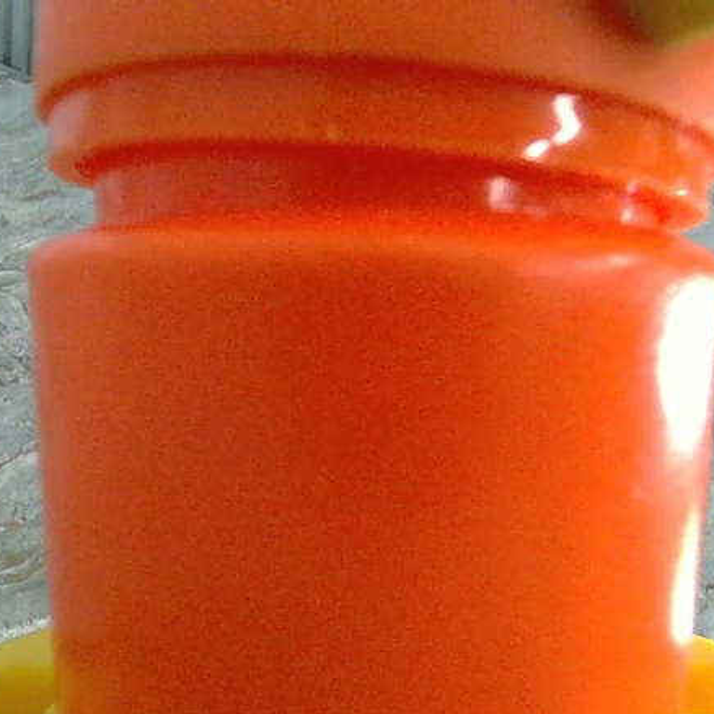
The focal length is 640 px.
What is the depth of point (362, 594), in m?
0.046
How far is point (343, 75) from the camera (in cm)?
4.2
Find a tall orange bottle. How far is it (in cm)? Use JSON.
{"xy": [379, 330], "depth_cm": 4.3}
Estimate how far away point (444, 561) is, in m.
0.046
